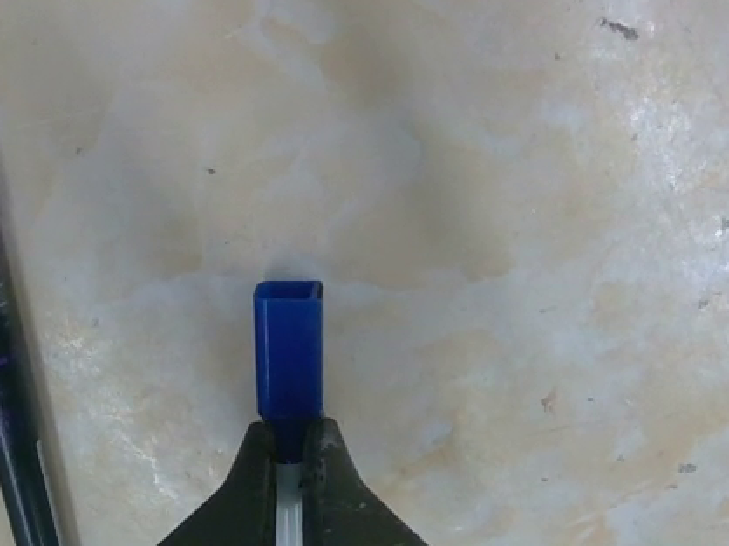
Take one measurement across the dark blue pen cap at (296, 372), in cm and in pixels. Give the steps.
Physical size ~ 1.2 cm
Endpoints: (257, 372), (321, 372)
Size in the image = 321 - 257 = 64 px
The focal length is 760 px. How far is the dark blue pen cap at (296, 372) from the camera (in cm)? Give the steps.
Distance from the camera = focal length * physical size / size in the image = 760 * 1.2 / 64 = 14.2 cm
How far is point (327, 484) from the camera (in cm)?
10.7
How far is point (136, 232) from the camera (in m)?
0.142
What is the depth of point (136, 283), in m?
0.145
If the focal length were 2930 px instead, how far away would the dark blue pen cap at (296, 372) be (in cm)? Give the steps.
Distance from the camera = focal length * physical size / size in the image = 2930 * 1.2 / 64 = 54.9 cm
